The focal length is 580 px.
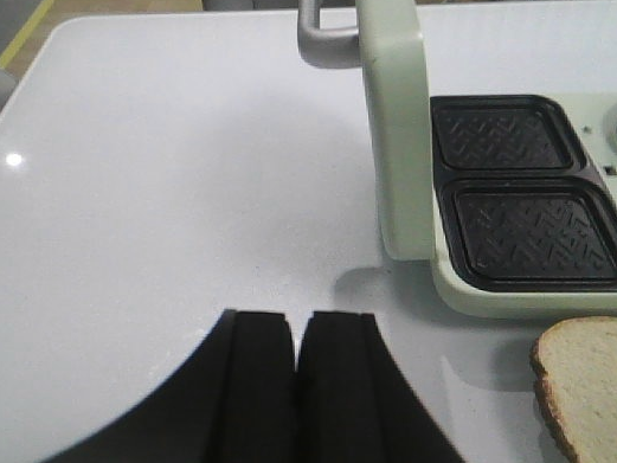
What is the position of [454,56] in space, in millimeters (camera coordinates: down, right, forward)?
(-227, 188, 753)

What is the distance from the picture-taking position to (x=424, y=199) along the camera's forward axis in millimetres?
335

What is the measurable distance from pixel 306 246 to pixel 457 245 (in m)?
0.139

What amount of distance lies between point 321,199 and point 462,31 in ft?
1.288

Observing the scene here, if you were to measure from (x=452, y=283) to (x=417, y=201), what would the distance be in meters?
0.101

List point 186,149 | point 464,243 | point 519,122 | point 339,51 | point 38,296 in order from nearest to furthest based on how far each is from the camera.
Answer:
point 339,51 < point 464,243 < point 38,296 < point 519,122 < point 186,149

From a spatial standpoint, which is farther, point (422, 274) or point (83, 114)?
point (83, 114)

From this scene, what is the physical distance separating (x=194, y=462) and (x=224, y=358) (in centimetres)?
2.9

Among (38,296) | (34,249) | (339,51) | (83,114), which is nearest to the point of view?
(339,51)

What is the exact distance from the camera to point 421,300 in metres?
0.477

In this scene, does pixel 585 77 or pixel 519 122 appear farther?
pixel 585 77

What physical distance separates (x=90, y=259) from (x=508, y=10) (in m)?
0.676

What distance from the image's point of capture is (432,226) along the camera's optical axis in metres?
0.353

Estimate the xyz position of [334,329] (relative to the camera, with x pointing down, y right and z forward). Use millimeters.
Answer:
(18, 5, 109)

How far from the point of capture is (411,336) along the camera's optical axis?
1.488 ft

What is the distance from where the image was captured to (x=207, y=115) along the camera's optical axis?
2.200 feet

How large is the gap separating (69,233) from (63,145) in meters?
0.145

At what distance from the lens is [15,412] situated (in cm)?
41.3

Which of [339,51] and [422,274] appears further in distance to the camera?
[422,274]

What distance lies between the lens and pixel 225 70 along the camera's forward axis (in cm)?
74.3

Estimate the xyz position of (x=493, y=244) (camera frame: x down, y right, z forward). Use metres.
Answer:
(0.010, 0.141, 0.446)

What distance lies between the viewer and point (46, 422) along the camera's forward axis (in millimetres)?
407

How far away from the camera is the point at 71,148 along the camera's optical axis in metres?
0.630
